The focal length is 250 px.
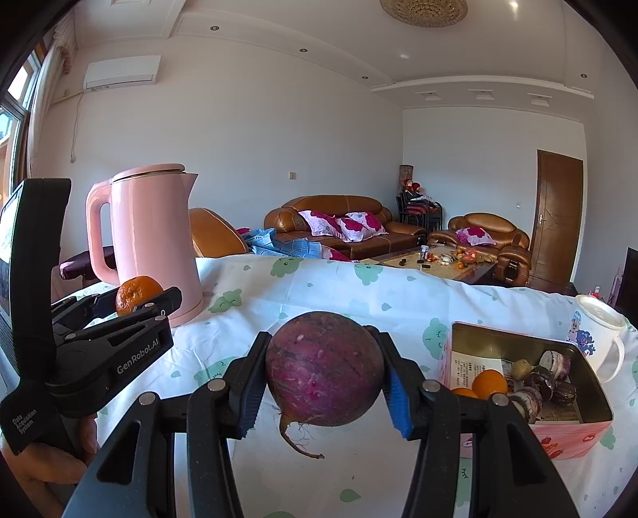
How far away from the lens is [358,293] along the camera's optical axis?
1.162ft

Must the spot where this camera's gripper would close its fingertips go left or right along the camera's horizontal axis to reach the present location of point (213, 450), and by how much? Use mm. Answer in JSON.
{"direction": "left", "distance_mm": 28}

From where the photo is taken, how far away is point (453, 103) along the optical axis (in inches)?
119.91

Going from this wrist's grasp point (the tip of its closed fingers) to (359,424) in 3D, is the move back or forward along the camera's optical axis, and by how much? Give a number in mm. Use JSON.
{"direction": "forward", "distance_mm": 49}

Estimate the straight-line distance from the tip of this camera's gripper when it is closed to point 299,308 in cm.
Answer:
23.0

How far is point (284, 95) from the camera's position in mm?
2400

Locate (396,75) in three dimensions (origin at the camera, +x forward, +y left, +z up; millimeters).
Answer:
(2676, -1145, 3029)

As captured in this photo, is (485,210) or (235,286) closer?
(235,286)

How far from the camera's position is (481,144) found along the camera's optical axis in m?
3.081

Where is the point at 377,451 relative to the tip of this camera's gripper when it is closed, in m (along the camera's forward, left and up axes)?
(0.021, -0.042, -0.101)

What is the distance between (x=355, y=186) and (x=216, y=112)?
2.286 meters

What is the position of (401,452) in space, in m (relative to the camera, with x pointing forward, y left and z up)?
(0.147, -0.062, -0.140)

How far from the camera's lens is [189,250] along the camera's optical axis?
1.073 feet

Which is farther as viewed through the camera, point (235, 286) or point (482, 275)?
point (482, 275)

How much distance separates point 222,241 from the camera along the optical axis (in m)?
1.208

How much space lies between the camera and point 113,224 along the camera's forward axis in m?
0.249

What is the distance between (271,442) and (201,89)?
2876 mm

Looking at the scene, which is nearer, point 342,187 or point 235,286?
point 235,286

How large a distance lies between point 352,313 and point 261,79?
119.64 inches

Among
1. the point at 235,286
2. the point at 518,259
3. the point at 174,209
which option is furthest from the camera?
the point at 518,259

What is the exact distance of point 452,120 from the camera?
3302 millimetres

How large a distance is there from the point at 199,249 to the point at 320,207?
1978 millimetres

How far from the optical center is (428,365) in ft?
0.825

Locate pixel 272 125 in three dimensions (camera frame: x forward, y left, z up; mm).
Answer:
(2444, 573, 1739)

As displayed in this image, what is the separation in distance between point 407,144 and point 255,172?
10.473ft

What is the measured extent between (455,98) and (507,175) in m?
1.551

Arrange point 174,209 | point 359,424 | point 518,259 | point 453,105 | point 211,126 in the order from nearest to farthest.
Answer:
point 359,424
point 174,209
point 211,126
point 518,259
point 453,105
